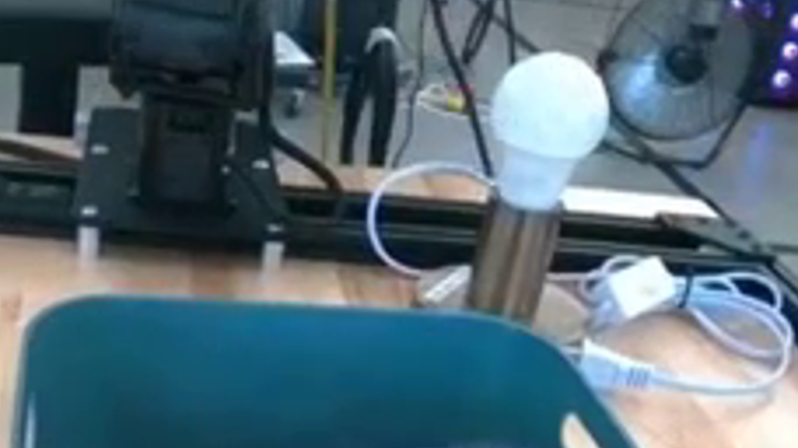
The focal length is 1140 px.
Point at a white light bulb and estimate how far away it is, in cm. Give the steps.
Pixel: (547, 106)
Edges: (549, 54), (549, 208)
Span in pixels = 208 - 54 = 154 px
Real span ≈ 7.5 cm
Distance from the camera = focal length × real span / span in pixels = 1140 × 7.5 / 154 = 55.5 cm
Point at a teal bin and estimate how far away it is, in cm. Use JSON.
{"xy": [166, 383], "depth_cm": 43.0}
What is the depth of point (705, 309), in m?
0.658
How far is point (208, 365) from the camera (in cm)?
43.0
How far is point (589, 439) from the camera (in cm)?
41.9
